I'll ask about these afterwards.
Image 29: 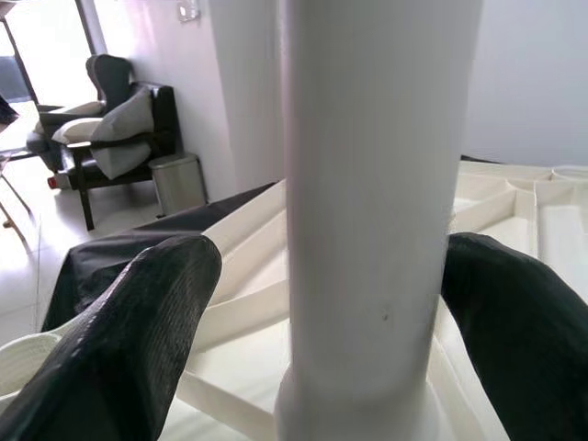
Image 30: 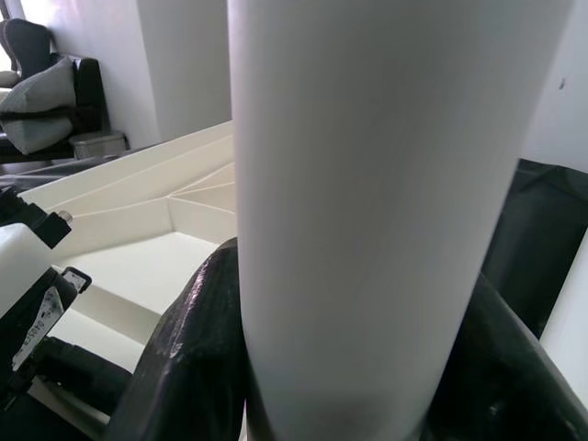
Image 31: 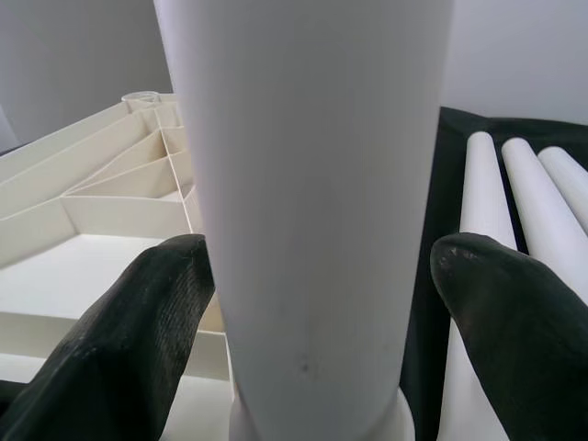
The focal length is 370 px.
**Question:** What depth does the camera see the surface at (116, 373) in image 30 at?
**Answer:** ~7.8 in

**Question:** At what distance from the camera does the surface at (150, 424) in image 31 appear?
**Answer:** ~2.5 in

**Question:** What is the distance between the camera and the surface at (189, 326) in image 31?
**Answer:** ~2.9 in

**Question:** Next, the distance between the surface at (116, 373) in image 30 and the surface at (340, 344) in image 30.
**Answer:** ~7.4 in

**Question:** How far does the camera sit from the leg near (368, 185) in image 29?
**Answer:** ~2.3 in

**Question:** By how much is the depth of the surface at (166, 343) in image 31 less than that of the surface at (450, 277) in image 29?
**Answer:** 0.8 in

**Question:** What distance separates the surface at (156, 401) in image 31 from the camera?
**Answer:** ~2.5 in

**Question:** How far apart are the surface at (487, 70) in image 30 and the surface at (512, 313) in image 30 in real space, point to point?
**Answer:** ~1.5 in

